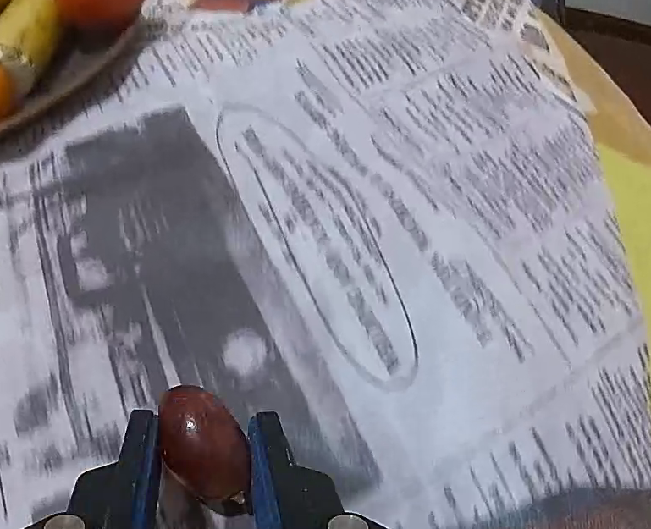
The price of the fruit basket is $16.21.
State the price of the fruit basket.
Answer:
$16.21
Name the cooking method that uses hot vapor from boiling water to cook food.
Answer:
Steaming
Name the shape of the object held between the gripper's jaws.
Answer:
Oval, like an egg
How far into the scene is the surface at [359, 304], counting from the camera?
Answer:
approx. 15.7 centimeters
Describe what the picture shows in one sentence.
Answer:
A gripper holds a shiny reddish-brown oval object above a surface covered with a newspaper-print sheet, with some fruit on a dish in the upper left corner.
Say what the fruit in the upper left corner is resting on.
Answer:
A round dish
